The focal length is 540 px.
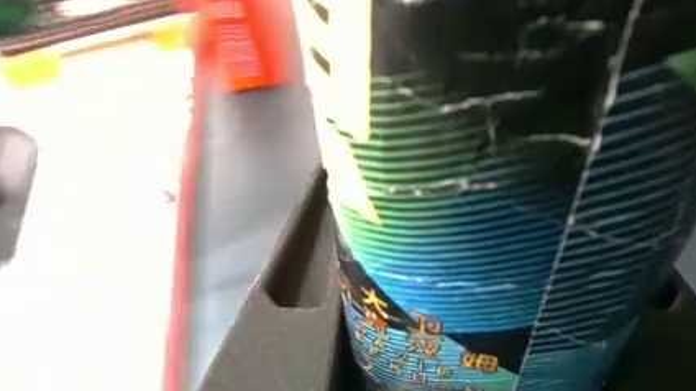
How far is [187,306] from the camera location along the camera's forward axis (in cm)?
25.0

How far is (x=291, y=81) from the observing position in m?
0.361

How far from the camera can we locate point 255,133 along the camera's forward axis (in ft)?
1.058

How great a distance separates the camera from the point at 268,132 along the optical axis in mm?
324

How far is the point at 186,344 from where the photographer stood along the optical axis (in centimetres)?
23.8

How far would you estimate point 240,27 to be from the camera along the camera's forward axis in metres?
0.324

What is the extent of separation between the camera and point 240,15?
0.319m

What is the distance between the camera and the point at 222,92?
1.161 feet

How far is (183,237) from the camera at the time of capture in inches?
10.90
